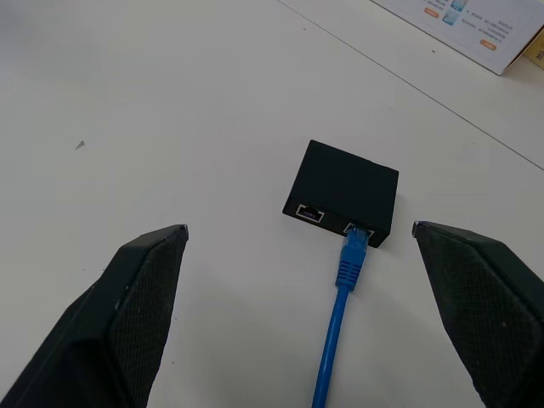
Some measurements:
How wide is the small black box where the fingers would close on it? A rough figure will do.
54 millimeters.
